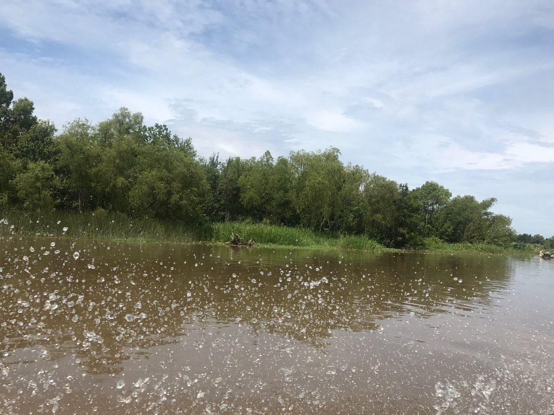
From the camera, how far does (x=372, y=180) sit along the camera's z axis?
38688 mm

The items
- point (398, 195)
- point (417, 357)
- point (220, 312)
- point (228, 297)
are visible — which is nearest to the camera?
point (417, 357)

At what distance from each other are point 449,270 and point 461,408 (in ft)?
44.2

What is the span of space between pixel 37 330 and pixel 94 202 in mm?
24620

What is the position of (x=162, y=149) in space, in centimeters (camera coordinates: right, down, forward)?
(-905, -458, 2962)

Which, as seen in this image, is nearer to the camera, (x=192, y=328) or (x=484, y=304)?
(x=192, y=328)

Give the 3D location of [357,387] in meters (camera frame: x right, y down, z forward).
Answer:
(0.76, 1.71, 3.55)

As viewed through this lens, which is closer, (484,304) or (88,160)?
(484,304)

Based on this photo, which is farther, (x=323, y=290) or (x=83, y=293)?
(x=323, y=290)

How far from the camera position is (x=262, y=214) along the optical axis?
40.3m

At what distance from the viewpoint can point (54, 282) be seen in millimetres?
7207

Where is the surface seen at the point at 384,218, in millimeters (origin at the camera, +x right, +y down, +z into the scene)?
(10775, 1058, 37531)

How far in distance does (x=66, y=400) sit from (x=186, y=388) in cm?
93

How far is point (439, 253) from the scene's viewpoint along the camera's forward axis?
33938mm

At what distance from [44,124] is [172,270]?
23.5m

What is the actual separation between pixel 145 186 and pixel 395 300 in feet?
72.4

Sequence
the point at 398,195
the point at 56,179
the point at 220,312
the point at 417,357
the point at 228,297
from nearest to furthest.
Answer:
the point at 417,357 < the point at 220,312 < the point at 228,297 < the point at 56,179 < the point at 398,195

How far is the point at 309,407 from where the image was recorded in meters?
3.14

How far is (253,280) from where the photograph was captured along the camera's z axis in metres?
9.00

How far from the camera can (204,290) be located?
7.43m

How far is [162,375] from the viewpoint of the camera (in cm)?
348

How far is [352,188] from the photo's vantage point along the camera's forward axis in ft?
124

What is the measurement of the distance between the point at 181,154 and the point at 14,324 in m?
25.9
